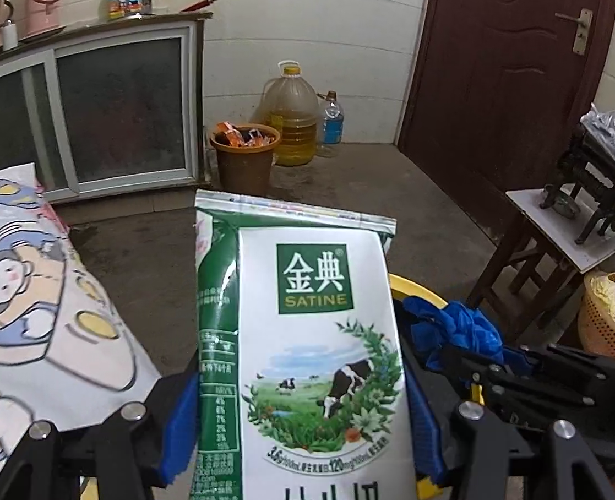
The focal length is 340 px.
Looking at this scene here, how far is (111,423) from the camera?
0.065 m

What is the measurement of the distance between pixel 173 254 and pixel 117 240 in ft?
0.796

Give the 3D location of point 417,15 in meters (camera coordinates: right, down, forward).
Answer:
(0.615, -1.318, 1.489)

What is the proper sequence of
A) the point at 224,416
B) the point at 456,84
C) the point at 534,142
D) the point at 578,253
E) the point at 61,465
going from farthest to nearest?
the point at 456,84 → the point at 534,142 → the point at 578,253 → the point at 224,416 → the point at 61,465

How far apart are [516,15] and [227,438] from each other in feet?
5.240

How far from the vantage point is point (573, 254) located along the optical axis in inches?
24.25

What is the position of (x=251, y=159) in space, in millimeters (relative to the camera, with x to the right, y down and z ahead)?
(-205, -332, 1206)

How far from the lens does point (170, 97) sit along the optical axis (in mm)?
981

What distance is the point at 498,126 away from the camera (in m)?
1.230

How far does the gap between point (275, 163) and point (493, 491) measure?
1.640 m

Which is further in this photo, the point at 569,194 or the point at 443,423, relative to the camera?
the point at 569,194

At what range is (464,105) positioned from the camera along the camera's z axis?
4.572ft

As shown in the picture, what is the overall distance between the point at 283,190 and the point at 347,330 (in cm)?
137.8

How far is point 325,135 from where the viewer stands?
1691 millimetres

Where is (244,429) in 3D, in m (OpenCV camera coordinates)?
(-0.018, 0.051, 0.086)

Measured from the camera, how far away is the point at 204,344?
100mm

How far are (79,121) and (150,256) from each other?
54.7 cm

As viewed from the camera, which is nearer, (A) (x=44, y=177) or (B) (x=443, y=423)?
(B) (x=443, y=423)

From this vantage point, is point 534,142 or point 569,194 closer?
point 569,194

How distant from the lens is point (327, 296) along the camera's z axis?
0.115m

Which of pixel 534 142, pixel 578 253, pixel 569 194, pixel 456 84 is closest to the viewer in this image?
pixel 578 253

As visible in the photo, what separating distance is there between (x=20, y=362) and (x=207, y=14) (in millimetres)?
1027

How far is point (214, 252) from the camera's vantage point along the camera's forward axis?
0.395ft
